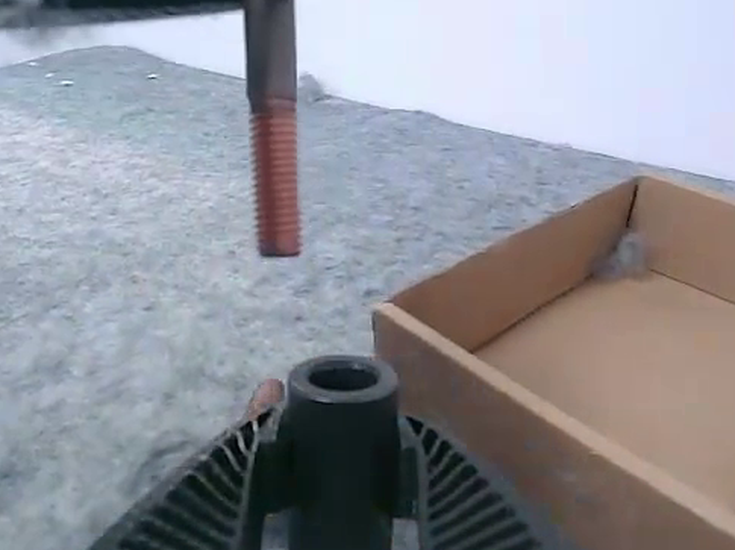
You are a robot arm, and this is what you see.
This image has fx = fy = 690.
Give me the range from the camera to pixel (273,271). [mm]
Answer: 316
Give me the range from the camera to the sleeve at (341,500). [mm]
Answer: 115
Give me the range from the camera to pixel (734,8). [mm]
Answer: 381
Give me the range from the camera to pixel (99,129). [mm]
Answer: 483
